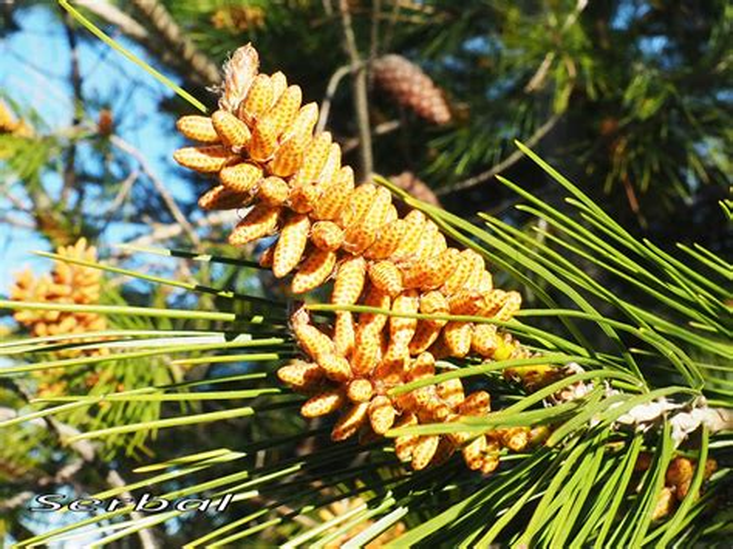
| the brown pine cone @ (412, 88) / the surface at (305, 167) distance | 506 millimetres |
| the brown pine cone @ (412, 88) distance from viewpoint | 1069 millimetres |
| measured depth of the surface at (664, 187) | 1093 millimetres |
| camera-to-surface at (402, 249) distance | 579 millimetres |
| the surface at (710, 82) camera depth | 1089 millimetres |
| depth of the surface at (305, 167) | 575 millimetres |
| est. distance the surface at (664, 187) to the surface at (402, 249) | 558 millimetres |
